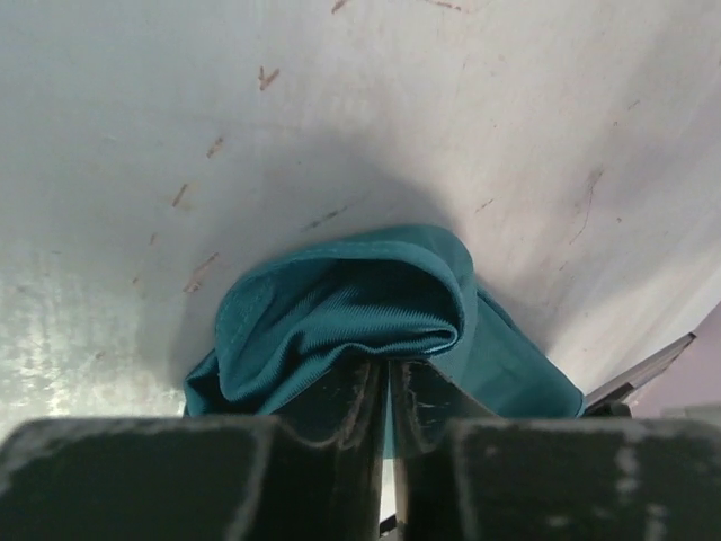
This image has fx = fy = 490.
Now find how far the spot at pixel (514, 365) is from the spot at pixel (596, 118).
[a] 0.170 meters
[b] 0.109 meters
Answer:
b
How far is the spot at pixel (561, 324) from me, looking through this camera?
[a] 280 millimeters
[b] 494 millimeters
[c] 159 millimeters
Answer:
a
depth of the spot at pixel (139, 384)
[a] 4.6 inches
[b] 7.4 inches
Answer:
a
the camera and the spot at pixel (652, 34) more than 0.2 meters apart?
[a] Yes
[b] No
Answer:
b
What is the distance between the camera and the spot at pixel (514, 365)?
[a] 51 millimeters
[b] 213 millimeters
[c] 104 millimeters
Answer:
b
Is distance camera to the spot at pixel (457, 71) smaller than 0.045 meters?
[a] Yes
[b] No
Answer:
b
